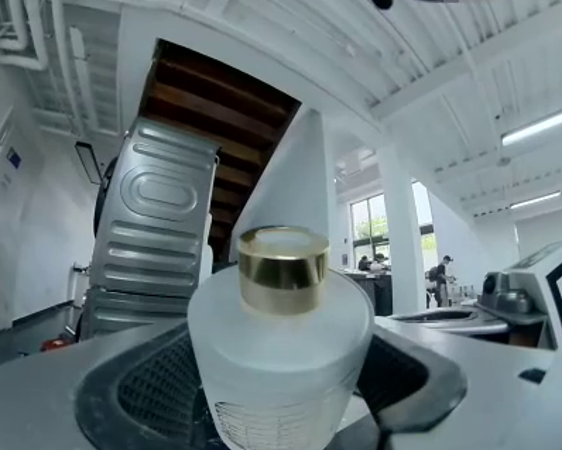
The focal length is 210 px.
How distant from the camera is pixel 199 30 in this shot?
0.951m

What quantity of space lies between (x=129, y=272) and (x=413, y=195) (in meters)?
2.294

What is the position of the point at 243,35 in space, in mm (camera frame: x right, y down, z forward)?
(-218, -1152, 1018)

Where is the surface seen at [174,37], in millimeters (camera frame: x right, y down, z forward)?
(-659, -1180, 970)

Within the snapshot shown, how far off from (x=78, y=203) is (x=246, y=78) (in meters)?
3.490

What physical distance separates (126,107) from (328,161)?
1.822 metres

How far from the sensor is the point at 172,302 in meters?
0.828

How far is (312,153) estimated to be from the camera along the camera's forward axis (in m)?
1.665

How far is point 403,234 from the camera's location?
1.761 meters

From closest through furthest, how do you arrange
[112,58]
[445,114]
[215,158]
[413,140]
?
[215,158], [112,58], [445,114], [413,140]

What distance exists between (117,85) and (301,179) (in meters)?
1.714

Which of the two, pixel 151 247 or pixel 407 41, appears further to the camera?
pixel 407 41

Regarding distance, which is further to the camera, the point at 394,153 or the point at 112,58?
the point at 394,153

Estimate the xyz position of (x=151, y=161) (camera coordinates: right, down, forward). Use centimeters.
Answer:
(-60.3, -29.6, 87.3)

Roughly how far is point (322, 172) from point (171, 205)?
3.510ft

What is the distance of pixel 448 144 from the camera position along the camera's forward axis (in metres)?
2.232

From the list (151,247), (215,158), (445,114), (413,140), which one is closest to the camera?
(151,247)

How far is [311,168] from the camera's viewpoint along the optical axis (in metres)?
1.647

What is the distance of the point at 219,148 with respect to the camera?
1.110 meters

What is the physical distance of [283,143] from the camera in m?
1.990

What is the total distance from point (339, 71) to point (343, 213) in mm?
4454

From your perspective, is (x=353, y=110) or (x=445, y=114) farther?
(x=445, y=114)

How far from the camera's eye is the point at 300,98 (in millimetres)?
1524
